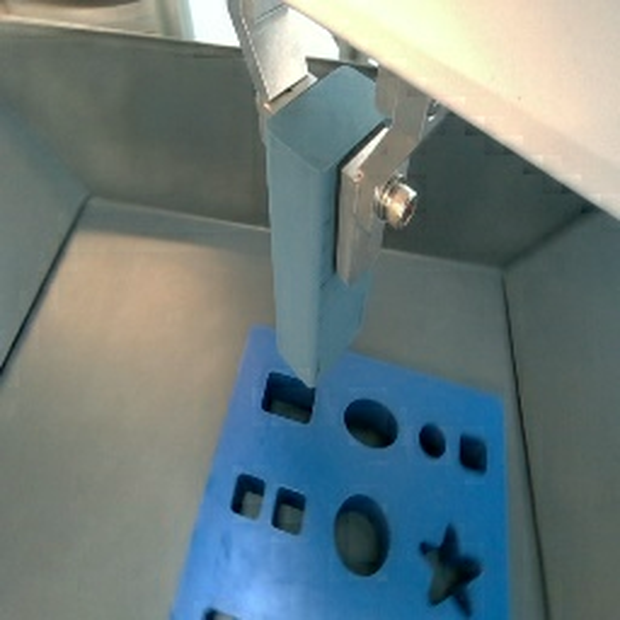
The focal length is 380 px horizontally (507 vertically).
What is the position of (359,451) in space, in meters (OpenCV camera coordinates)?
(0.046, 0.086, 0.306)

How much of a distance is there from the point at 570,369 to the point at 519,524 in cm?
11.6

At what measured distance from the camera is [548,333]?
371 millimetres

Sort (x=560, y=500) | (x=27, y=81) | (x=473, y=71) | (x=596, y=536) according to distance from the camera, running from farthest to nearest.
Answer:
(x=27, y=81), (x=560, y=500), (x=596, y=536), (x=473, y=71)

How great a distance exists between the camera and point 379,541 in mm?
307

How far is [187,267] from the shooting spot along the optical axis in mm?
437

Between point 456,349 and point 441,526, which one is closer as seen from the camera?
point 441,526

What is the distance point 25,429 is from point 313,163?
37.8 cm

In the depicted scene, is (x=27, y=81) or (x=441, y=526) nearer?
(x=441, y=526)

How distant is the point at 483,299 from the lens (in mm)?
429

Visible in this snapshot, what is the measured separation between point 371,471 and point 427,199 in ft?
0.76

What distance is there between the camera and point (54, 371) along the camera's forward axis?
38.0 cm

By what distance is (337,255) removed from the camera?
137mm

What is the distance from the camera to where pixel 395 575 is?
270 millimetres

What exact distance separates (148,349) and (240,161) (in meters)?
0.18

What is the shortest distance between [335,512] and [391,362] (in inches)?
5.81

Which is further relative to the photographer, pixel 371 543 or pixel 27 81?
pixel 27 81

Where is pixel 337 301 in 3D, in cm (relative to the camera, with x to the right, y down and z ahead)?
(1.5, -0.3, 16.0)

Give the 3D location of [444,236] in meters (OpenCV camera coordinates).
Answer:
(0.162, -0.063, 0.433)

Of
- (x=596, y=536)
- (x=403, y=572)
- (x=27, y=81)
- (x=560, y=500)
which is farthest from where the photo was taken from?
(x=27, y=81)

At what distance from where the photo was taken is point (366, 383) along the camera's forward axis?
33.0 cm

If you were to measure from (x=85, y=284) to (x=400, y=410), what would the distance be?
0.35 metres

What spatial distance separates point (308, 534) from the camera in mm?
280
